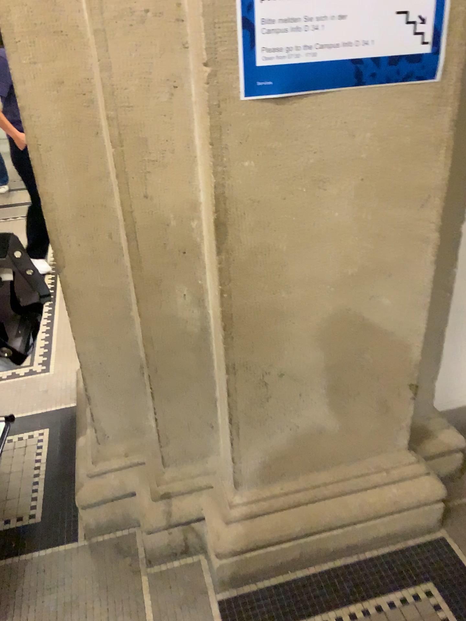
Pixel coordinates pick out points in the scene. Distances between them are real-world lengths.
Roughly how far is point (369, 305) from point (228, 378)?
0.39 m

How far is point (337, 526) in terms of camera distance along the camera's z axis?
4.95ft

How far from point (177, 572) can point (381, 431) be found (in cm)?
74

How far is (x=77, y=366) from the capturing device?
6.65ft

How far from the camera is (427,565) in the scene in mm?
1522

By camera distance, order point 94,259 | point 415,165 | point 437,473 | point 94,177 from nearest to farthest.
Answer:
point 415,165
point 94,177
point 94,259
point 437,473

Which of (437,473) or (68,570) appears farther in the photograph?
(437,473)

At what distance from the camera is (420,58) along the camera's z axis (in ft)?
3.33

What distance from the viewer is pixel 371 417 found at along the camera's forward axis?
146 cm

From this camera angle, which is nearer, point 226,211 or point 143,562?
point 226,211

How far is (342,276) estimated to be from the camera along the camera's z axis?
121cm

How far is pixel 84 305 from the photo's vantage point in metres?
1.38

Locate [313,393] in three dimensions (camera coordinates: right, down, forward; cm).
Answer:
(21, 22, 136)

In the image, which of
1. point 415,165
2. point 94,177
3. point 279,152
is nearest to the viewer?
point 279,152

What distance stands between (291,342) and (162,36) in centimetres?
72

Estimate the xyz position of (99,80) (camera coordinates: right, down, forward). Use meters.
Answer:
(-0.27, -0.46, 1.04)

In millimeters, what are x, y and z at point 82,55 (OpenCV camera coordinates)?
(-330, -551, 1126)

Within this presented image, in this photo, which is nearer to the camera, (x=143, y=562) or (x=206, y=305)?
(x=206, y=305)

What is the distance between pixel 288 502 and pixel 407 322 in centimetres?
61

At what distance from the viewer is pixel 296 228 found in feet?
3.70

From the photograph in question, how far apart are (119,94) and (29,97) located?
0.24 metres

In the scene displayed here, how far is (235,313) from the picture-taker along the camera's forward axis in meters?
1.18

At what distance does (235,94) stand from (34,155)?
0.52 metres
